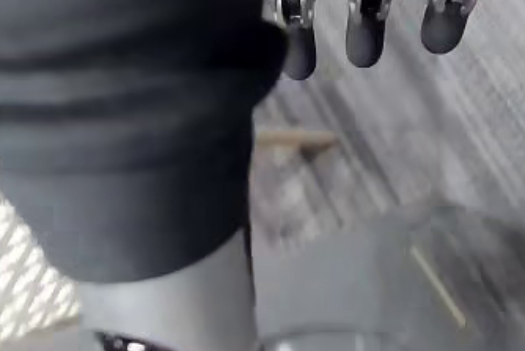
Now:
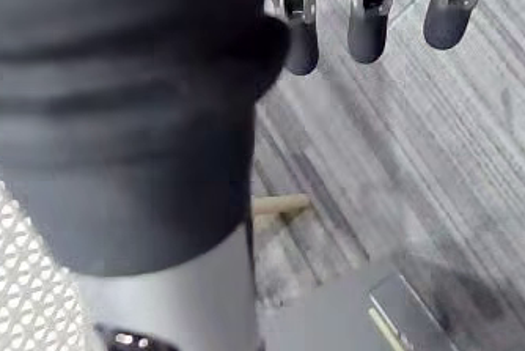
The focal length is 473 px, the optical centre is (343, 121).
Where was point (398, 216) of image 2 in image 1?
[436, 158]
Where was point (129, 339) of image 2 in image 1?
on the gripper
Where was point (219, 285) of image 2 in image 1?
on the gripper
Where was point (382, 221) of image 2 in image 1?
[419, 163]
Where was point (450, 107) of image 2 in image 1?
[510, 41]
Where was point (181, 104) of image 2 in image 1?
on the gripper
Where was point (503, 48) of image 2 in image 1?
out of view
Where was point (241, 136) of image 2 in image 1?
on the gripper
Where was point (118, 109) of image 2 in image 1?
on the gripper
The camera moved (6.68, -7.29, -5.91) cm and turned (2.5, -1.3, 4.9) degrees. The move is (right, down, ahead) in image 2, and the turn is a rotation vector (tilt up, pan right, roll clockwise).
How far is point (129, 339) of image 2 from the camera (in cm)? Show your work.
Same point in image 1: it moves with the camera, so can't triangulate
Estimated depth ≈ 6.4 cm
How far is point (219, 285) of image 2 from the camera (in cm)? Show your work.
Same point in image 1: it moves with the camera, so can't triangulate
Estimated depth ≈ 6.6 cm
